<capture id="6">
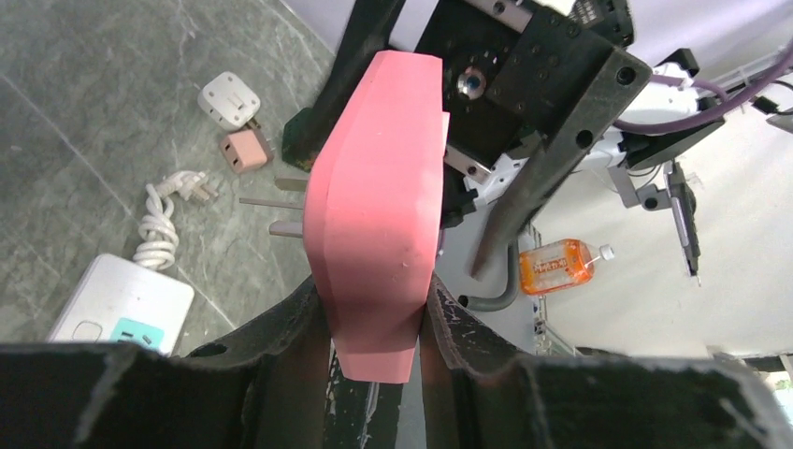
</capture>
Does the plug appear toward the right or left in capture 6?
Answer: left
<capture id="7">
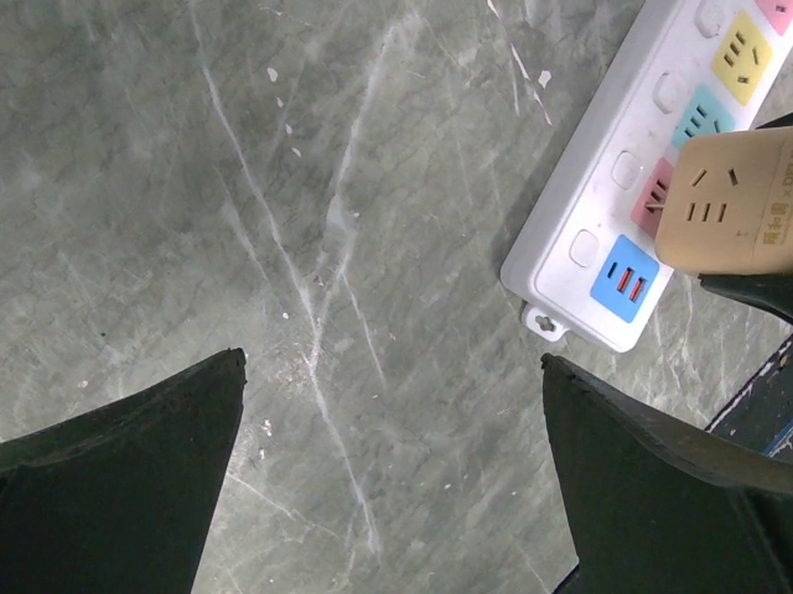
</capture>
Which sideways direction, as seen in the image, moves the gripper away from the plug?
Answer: left
